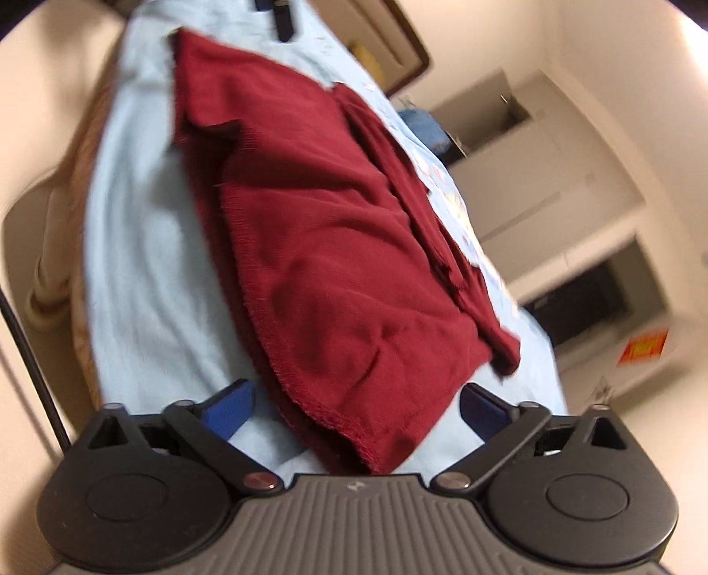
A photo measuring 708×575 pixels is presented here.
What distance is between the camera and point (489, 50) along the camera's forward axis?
7.007ft

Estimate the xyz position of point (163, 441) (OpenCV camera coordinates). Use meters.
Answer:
(-0.056, 0.039, 0.077)

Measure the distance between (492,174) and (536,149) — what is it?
556 mm

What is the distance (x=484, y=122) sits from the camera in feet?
10.228

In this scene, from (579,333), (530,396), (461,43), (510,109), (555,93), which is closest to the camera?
(530,396)

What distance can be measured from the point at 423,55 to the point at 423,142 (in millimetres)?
864

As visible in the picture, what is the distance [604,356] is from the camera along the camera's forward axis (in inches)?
89.38

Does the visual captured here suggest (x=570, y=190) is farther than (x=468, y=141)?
No

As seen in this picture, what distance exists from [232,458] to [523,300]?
317.5 centimetres

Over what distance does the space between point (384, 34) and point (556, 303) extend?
3.795 meters

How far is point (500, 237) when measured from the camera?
2840 millimetres

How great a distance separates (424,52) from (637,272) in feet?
10.201

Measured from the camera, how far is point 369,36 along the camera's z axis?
5.079 feet

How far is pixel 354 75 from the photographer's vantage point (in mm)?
982

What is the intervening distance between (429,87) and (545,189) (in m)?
1.443

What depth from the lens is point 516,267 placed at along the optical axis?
109.81 inches

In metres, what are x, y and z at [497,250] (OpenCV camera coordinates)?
(1.311, -0.527, 2.863)

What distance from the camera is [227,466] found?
62 millimetres

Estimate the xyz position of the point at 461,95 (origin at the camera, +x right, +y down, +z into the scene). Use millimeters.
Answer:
(1027, -2094, 2645)

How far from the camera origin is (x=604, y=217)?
235.7cm

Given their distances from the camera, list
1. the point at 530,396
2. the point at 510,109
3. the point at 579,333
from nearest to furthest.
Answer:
the point at 530,396 < the point at 510,109 < the point at 579,333

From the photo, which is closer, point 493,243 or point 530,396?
point 530,396

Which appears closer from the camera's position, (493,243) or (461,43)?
(461,43)
